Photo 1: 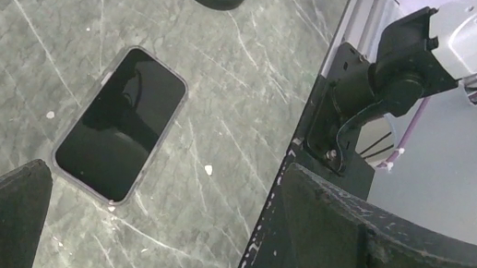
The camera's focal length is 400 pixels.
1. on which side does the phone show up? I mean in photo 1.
Left.
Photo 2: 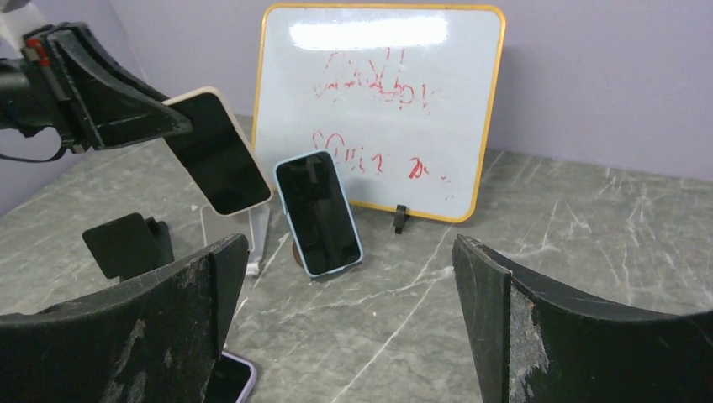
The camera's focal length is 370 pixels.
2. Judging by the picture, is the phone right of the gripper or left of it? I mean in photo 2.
Left.
